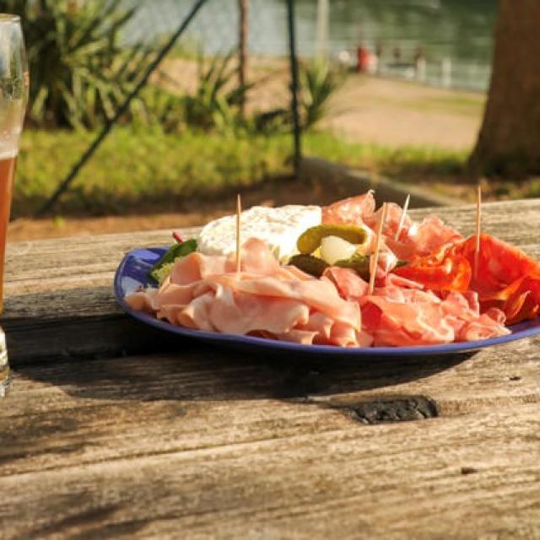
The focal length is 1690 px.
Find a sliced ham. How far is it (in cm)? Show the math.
Position in the image: (252, 299)
Opposite edges: (127, 296), (359, 315)
Size in pixels = sqrt((359 - 127)**2 + (315 - 296)**2) = 233 px
Actual size ~ 14.0 cm
Depth = focal length * actual size / size in pixels = 1690 * 14.0 / 233 = 101.5 cm
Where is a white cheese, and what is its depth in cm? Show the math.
Position in the image: (261, 229)
Opposite edges: (198, 240), (321, 218)
Size in pixels = sqrt((321 - 198)**2 + (240 - 218)**2) = 125 px
Actual size ~ 8.3 cm
Depth = focal length * actual size / size in pixels = 1690 * 8.3 / 125 = 112.2 cm
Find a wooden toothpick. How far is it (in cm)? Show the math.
Position in the image: (477, 229)
Opposite edges: (475, 278), (479, 183)
Size in pixels = sqrt((479 - 475)**2 + (278 - 183)**2) = 95 px
Actual size ~ 6.1 cm
Depth = focal length * actual size / size in pixels = 1690 * 6.1 / 95 = 108.5 cm
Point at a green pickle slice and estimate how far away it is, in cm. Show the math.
Position in the image: (328, 230)
Opposite edges: (296, 241), (364, 230)
Size in pixels = sqrt((364 - 296)**2 + (241 - 230)**2) = 69 px
Actual size ~ 4.5 cm
Depth = focal length * actual size / size in pixels = 1690 * 4.5 / 69 = 110.2 cm
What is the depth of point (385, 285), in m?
1.060
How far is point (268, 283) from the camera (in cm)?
100.6
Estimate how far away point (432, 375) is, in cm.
104.4
